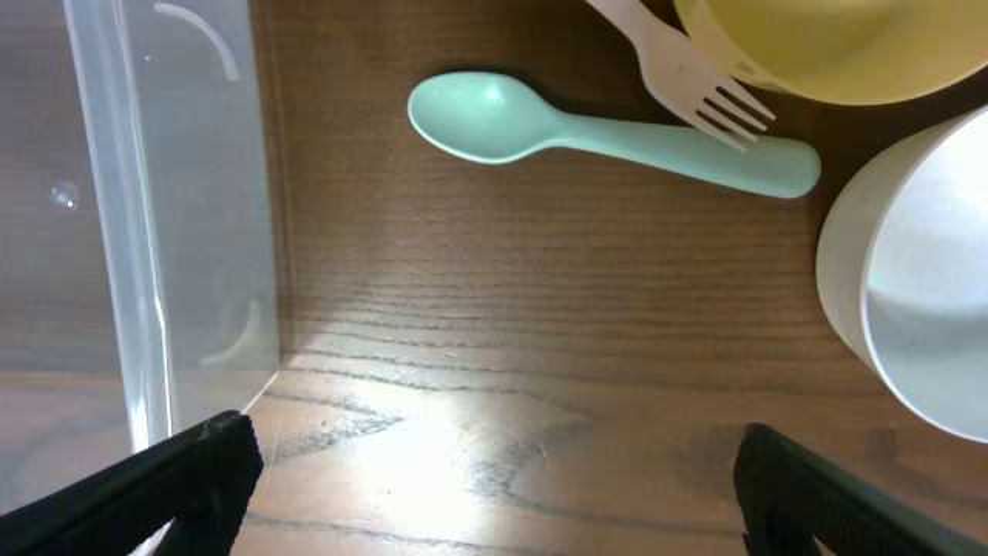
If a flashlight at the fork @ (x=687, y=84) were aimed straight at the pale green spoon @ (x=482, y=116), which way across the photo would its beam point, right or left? left
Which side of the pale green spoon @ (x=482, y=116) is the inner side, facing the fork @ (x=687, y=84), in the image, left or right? right
